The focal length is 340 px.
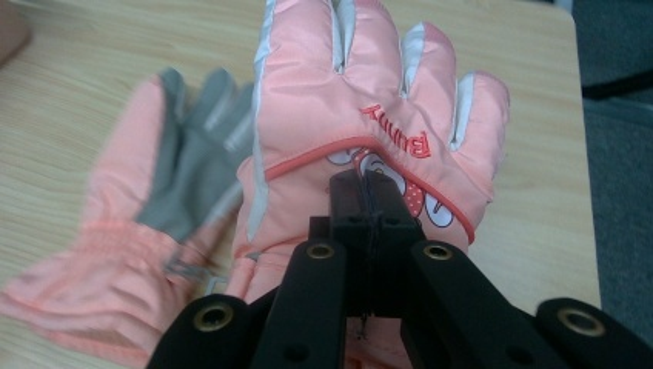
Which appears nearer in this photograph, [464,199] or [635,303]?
[464,199]

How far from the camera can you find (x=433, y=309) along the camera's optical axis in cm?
6.0

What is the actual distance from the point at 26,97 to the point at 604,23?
5.838 ft

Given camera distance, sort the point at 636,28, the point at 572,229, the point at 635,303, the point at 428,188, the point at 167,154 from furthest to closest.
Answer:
the point at 636,28, the point at 635,303, the point at 572,229, the point at 167,154, the point at 428,188

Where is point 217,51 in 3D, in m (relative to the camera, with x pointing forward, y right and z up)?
(0.332, -0.108, 0.132)

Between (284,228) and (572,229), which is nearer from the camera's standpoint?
(284,228)

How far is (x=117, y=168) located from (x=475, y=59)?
322mm

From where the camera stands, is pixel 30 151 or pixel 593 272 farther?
pixel 30 151

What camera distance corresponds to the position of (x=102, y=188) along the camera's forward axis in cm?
20.8

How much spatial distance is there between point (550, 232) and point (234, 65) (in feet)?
0.990

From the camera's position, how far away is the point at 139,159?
212 millimetres

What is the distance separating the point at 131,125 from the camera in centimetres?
21.4

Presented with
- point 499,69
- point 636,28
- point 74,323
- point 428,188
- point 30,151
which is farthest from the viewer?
point 636,28

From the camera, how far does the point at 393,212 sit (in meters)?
0.084

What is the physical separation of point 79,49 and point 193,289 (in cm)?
29.0

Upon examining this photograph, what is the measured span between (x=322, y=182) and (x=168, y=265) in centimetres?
11.9

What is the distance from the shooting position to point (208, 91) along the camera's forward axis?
0.871ft

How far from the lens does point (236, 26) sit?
1.157 feet

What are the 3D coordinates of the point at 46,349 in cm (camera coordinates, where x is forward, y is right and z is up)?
(20.0, -16.7, -10.0)

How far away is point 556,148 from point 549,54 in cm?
12.0

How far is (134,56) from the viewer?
1.080ft

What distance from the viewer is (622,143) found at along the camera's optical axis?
3.385 feet

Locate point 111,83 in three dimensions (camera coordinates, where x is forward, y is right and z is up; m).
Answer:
(0.310, -0.200, 0.094)
